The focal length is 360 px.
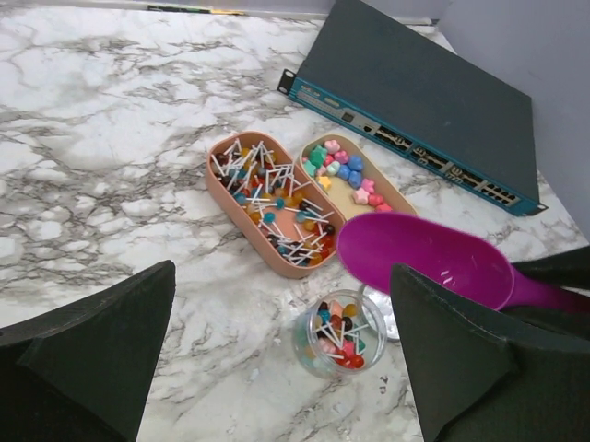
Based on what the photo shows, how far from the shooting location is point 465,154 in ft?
1.904

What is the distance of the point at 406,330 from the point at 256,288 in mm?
298

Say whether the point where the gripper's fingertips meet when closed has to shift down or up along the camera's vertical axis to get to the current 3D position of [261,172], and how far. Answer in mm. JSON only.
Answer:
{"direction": "up", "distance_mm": 85}

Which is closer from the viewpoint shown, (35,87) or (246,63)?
(35,87)

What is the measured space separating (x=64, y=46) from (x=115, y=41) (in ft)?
0.210

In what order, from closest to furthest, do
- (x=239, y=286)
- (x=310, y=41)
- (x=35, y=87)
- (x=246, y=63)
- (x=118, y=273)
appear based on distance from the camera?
(x=118, y=273), (x=239, y=286), (x=35, y=87), (x=246, y=63), (x=310, y=41)

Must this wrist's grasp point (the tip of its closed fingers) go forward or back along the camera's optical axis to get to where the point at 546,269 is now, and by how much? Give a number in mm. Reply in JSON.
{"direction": "forward", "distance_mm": 82}

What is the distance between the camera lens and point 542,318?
22.1cm

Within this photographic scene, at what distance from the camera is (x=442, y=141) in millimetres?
576

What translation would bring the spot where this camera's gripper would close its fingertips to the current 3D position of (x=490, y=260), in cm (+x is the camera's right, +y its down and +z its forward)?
(14.1, 0.5, 10.2)

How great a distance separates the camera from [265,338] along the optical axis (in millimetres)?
389

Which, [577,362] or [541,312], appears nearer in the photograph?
[577,362]

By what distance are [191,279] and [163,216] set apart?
0.267ft

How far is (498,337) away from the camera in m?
0.073

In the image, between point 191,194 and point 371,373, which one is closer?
point 371,373

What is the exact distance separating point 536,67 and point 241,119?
0.611m

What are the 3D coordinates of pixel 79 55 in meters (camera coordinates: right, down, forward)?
(-0.290, -0.225, 0.474)

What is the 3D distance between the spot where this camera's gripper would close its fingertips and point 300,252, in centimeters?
28.0

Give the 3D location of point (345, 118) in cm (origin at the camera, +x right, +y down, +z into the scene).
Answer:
(7.4, -16.8, 56.7)

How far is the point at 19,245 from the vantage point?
0.351m

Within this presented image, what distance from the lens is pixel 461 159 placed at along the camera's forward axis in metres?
0.571

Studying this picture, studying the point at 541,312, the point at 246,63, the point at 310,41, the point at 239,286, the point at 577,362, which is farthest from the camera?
the point at 310,41

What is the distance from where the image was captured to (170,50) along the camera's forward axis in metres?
0.531

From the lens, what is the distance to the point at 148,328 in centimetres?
12.2

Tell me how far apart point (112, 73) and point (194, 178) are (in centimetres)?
19.0

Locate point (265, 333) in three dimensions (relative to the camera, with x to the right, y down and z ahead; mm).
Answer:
(-35, 118, 392)

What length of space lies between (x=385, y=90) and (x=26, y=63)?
0.500 m
